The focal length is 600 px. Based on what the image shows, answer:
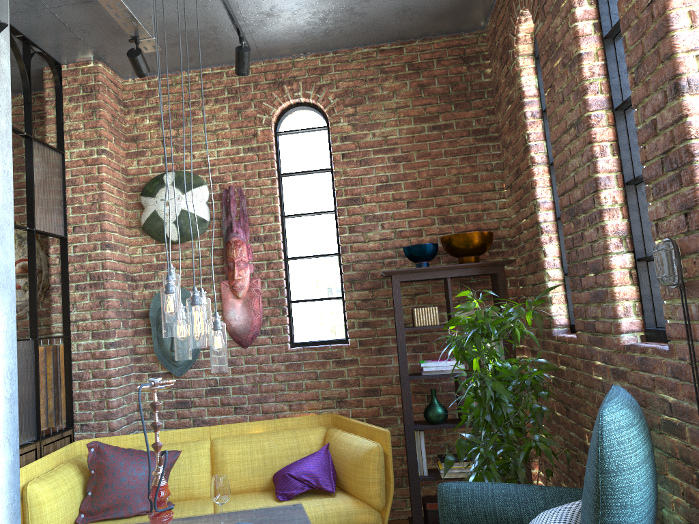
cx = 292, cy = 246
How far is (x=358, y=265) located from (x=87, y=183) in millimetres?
1947

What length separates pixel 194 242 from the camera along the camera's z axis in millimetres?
4337

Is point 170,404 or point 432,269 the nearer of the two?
point 432,269

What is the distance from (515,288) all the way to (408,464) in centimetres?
135

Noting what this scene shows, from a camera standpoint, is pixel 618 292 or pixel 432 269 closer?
pixel 618 292

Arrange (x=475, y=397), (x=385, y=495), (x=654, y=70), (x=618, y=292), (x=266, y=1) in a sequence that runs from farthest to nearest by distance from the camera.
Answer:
(x=266, y=1)
(x=385, y=495)
(x=475, y=397)
(x=618, y=292)
(x=654, y=70)

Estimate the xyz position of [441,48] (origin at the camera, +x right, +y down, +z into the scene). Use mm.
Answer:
(1046, -1399, 4240)

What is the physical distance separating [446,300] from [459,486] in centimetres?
156

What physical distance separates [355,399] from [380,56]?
94.8 inches

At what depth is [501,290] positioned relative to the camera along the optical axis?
3.68 metres

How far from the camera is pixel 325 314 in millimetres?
4278

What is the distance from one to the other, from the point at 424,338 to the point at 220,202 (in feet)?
5.65

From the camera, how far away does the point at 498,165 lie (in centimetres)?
410

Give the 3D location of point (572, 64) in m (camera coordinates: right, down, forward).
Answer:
(1.21, -0.79, 2.60)

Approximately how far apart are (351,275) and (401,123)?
1.12m

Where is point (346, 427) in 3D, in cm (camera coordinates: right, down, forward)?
(35, 116, 385)

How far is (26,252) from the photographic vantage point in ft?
14.5

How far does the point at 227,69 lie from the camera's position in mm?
4459

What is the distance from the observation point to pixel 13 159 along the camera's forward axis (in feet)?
15.1

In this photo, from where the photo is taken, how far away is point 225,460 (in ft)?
12.3

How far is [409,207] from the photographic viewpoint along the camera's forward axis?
4151mm

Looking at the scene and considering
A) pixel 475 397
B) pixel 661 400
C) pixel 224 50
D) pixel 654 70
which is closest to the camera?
pixel 654 70

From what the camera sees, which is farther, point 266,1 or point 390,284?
point 390,284
